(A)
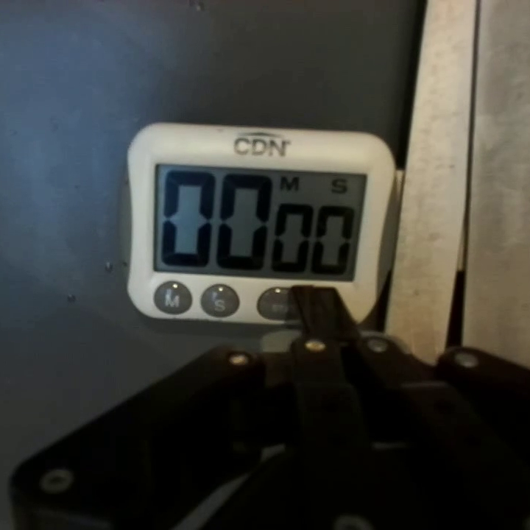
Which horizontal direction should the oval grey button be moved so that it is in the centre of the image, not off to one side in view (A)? Right.
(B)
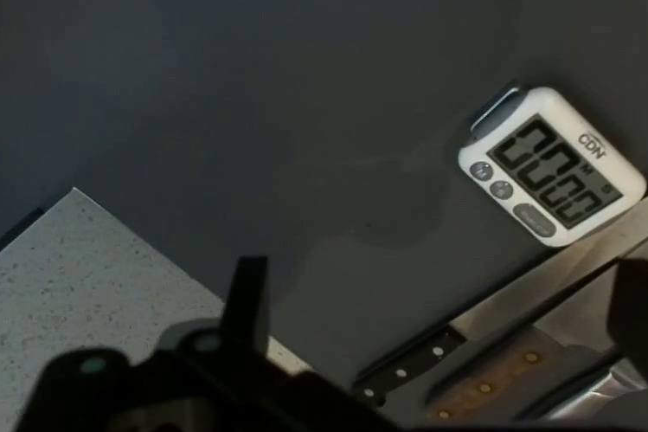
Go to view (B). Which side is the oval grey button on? Right.
